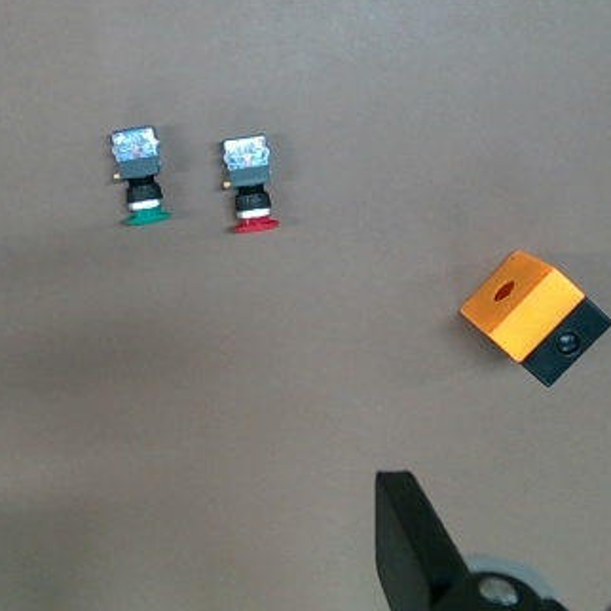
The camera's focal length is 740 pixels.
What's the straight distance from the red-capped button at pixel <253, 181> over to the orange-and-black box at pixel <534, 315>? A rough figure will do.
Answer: Looks like 24 cm.
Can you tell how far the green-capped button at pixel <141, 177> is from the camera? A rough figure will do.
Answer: Depth: 60 cm.
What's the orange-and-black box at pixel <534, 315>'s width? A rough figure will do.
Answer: I'd estimate 9 cm.
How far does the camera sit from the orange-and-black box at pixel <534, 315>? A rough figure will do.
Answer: The orange-and-black box at pixel <534, 315> sits about 56 cm away.
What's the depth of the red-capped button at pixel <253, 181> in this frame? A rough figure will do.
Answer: Approximately 59 cm.
